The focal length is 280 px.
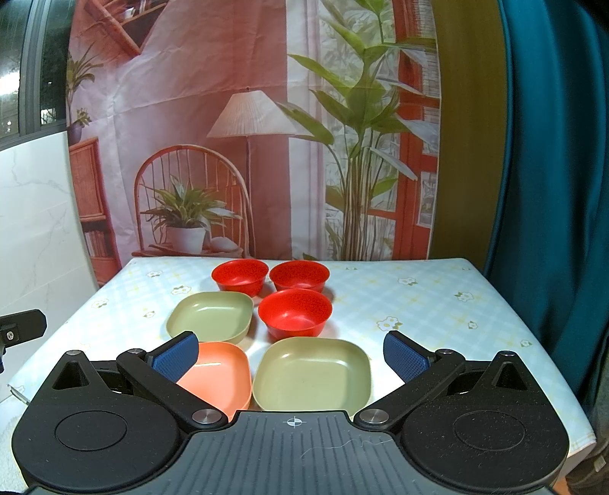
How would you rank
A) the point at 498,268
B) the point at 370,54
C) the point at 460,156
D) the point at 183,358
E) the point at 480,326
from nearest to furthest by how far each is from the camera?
the point at 183,358, the point at 480,326, the point at 370,54, the point at 498,268, the point at 460,156

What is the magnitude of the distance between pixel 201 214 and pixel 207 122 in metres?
0.266

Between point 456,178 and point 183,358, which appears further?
point 456,178

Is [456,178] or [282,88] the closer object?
[282,88]

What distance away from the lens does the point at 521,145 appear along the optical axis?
0.484 metres

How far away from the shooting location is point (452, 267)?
645 mm

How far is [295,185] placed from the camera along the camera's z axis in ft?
2.357

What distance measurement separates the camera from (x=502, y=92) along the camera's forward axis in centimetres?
52.3

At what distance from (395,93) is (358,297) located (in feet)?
1.623

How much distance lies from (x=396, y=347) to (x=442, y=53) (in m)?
0.771

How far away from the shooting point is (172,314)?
46.1cm

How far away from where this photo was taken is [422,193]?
665mm

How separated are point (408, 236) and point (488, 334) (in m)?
0.372

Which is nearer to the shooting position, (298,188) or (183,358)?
(183,358)

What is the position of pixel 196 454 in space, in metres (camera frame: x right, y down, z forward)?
(-0.019, 0.036, 0.044)

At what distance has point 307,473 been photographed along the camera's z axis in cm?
4.1

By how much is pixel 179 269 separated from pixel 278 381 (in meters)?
0.450

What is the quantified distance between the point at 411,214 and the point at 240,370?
0.574 meters

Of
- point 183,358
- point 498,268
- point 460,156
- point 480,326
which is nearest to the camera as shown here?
point 183,358

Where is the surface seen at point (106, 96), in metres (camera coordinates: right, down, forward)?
(-0.607, -0.553, 0.652)

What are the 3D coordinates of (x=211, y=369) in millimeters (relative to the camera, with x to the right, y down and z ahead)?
(-116, 150, 380)

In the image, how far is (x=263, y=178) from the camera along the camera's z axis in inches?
28.43

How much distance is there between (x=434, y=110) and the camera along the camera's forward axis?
565 millimetres
